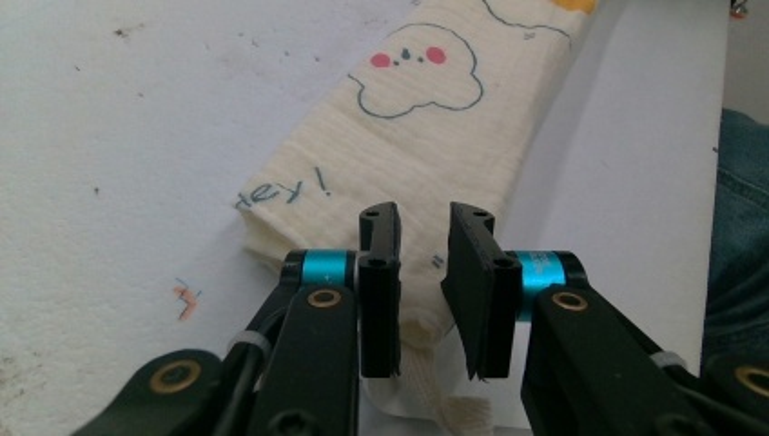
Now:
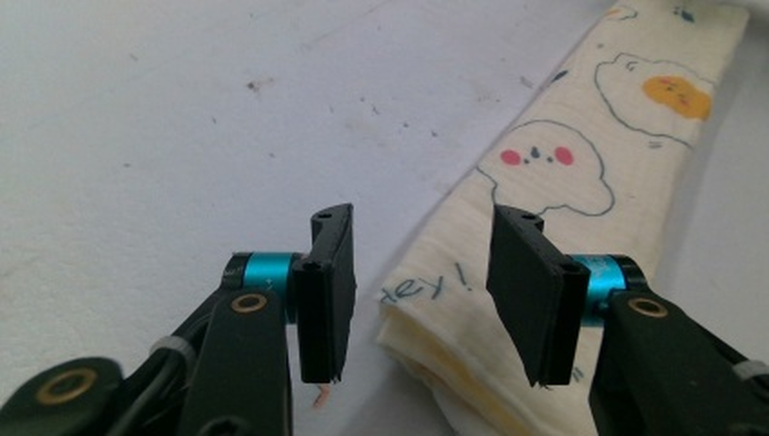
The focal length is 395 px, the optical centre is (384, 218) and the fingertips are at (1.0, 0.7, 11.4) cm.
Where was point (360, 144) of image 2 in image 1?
[237, 75]
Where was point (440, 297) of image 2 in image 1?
[295, 201]
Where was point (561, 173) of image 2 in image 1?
[431, 72]
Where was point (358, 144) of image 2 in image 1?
[235, 76]
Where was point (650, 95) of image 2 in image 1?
out of view
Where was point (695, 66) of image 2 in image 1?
out of view
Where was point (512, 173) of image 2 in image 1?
[380, 75]
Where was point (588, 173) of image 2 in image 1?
[459, 69]
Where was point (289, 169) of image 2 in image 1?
[159, 106]
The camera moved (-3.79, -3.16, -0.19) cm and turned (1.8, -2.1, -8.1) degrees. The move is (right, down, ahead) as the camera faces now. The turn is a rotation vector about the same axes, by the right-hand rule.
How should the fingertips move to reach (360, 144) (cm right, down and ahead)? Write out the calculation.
Same point in image 1: (237, 75)
Lens distortion: small
With the camera's turn undone = (237, 75) rotated by (-1.8, 2.1, 8.1) degrees = (275, 73)
Shift in x = 275 - 360 = -85 px
Pixels from centre = 275 - 384 = -109 px
Depth = (focal length * move right - pixels from centre * move ahead) / shift = (395 * (-3.79) - (-109) * (-0.19)) / (-85) = (-1497.05 - 20.71) / (-85) = -1517.76 / (-85) = 17.9 cm
Right of the camera = (x - centre x) * depth / focal length = (360 - 384) * 17.9 / 395 = -1.1 cm
Down from the camera = (y - centre y) * depth / focal length = (144 - 218) * 17.9 / 395 = -3.4 cm
Offset = (right, down, depth) - fingertips = (-1.1, -3.4, 17.9) - (1.0, 0.7, 11.4) = (-2.1, -4.1, 6.5) cm
Would closing now pinch that exact spot? no
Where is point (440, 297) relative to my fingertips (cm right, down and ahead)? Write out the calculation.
Same point in image 1: (295, 201)
Lens distortion: small
With the camera's turn undone = (295, 201) rotated by (-1.8, 2.1, 8.1) degrees = (313, 202)
Shift in x = 313 - 440 = -127 px
Pixels from centre = 313 - 384 = -71 px
Depth = (focal length * move right - pixels from centre * move ahead) / shift = (395 * (-3.79) - (-71) * (-0.19)) / (-127) = (-1497.05 - 13.49) / (-127) = -1510.54 / (-127) = 11.9 cm
Right of the camera = (x - centre x) * depth / focal length = (440 - 384) * 11.9 / 395 = 1.7 cm
Down from the camera = (y - centre y) * depth / focal length = (297 - 218) * 11.9 / 395 = 2.4 cm
Offset = (right, down, depth) - fingertips = (1.7, 2.4, 11.9) - (1.0, 0.7, 11.4) = (0.7, 1.7, 0.5) cm
Would closing now pinch that exact spot? maybe
